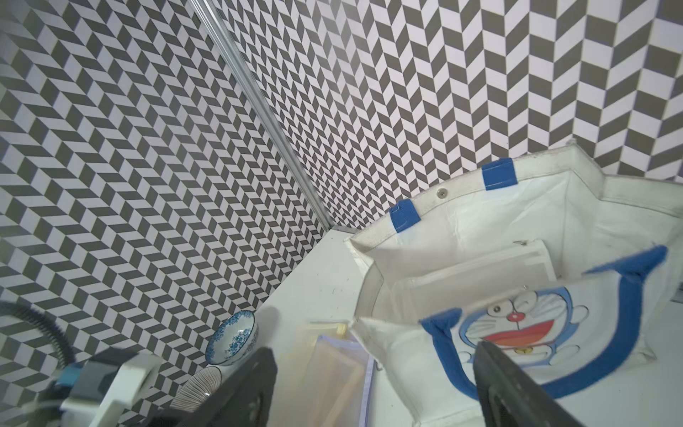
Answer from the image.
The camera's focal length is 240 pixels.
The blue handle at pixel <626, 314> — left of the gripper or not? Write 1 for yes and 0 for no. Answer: 0
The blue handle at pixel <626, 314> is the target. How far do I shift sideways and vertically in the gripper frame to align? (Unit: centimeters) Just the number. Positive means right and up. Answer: [21, -6]
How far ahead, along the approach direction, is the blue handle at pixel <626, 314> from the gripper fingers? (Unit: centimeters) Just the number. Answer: 8
